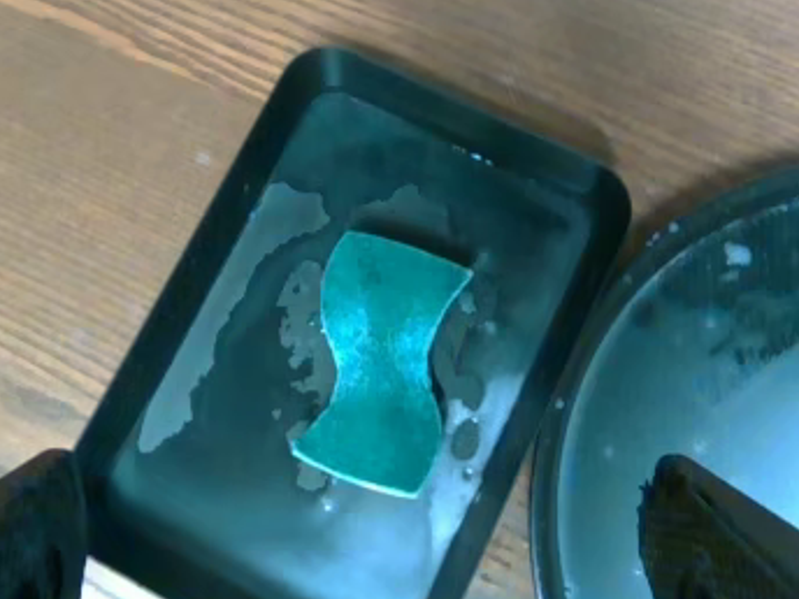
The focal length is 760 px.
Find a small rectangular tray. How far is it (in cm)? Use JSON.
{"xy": [298, 558], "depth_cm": 36.8}
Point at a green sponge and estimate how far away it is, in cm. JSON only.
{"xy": [391, 286], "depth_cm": 36.4}
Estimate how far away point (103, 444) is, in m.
0.37
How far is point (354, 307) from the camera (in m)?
0.36
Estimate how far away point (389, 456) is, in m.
0.35
